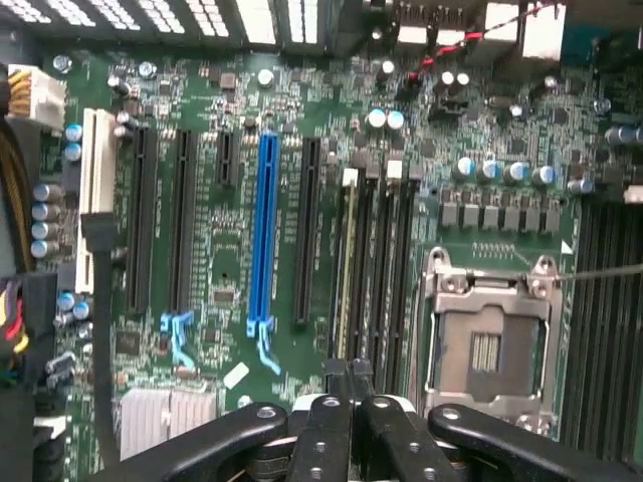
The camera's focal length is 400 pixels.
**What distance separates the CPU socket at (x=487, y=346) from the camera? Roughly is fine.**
20 cm

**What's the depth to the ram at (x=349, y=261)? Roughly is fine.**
20 cm

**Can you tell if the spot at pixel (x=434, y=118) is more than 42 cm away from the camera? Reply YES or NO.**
NO

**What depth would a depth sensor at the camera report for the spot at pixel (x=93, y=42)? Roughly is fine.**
20 cm

